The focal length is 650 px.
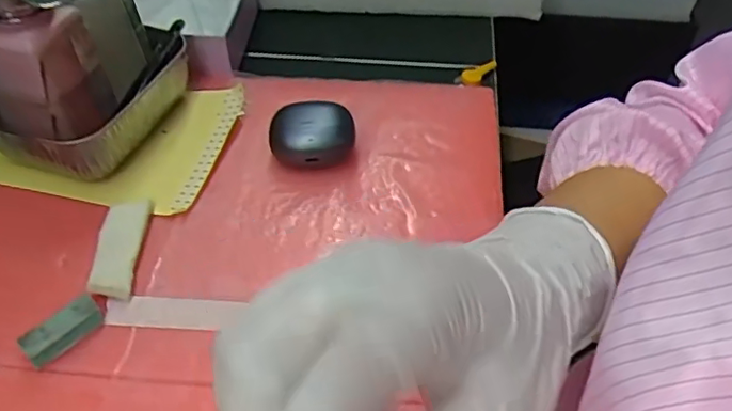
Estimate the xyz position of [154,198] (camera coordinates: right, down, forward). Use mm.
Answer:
(-135, -5, 411)

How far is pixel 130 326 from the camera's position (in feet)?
1.156

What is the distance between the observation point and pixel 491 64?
522 mm

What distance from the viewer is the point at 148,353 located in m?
0.339

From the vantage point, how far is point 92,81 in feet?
1.309

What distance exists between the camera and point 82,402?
32.2cm

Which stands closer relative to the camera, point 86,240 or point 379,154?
point 86,240

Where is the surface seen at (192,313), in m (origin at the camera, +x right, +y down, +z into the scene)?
(-0.095, 0.059, 0.354)

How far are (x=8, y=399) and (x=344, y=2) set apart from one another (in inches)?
16.11

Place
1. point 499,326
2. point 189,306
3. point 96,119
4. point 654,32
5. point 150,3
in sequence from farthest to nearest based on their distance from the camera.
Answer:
point 654,32 → point 150,3 → point 96,119 → point 189,306 → point 499,326

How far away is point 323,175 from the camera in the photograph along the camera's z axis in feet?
1.404

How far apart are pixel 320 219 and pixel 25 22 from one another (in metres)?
0.199

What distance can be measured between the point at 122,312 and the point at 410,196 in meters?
0.186

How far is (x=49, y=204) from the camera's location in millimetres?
405

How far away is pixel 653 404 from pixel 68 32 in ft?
1.159

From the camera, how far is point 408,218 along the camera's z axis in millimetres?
405

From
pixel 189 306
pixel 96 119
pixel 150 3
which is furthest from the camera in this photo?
pixel 150 3

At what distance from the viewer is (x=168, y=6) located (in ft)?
1.740

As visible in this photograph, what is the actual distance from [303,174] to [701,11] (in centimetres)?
129.4

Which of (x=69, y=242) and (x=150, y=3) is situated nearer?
(x=69, y=242)

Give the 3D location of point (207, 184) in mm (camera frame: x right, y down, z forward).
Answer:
(-103, -14, 418)

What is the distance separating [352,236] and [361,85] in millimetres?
149

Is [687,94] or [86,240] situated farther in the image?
[86,240]
